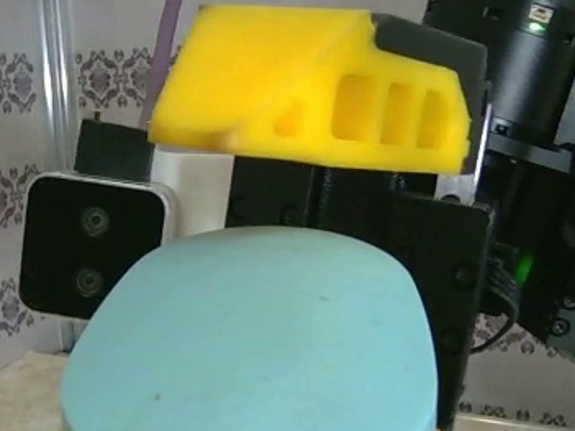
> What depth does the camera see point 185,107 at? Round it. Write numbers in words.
Nine centimetres
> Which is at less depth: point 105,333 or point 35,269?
Point 105,333
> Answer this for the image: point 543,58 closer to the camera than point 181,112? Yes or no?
No
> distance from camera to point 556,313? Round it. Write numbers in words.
Twenty-two centimetres
